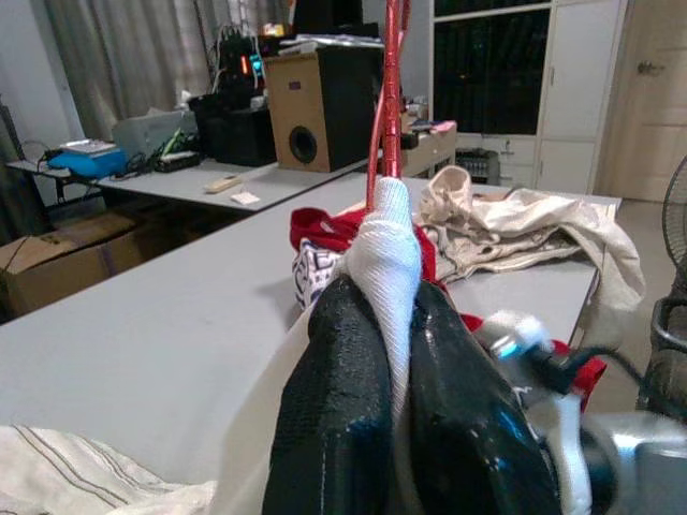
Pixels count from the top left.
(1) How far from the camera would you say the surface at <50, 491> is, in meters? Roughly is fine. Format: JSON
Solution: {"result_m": 0.30}
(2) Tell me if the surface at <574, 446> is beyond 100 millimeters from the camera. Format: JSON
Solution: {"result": true}
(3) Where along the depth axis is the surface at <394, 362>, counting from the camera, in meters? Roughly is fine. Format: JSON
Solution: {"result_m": 0.07}
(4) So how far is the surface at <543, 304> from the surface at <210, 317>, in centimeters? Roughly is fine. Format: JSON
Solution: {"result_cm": 48}
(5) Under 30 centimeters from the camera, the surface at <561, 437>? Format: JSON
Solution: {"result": true}
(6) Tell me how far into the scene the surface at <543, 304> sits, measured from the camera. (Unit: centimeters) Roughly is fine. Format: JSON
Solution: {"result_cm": 60}
